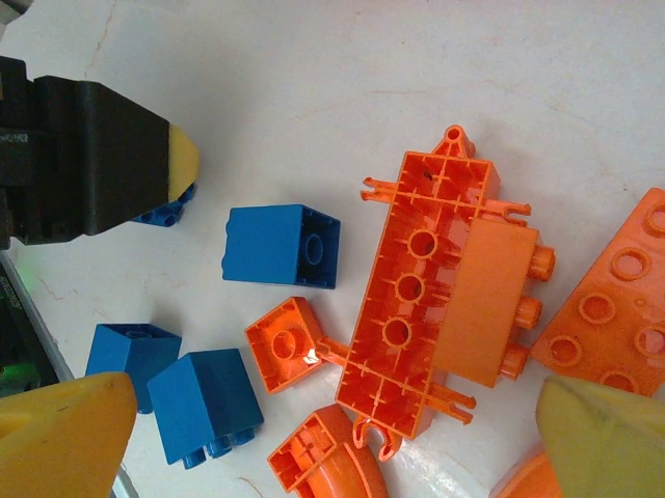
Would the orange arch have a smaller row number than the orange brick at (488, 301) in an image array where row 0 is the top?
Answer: no
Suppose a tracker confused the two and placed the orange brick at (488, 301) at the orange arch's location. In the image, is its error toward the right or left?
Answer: left
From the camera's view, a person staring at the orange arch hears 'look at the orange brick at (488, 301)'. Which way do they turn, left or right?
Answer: right
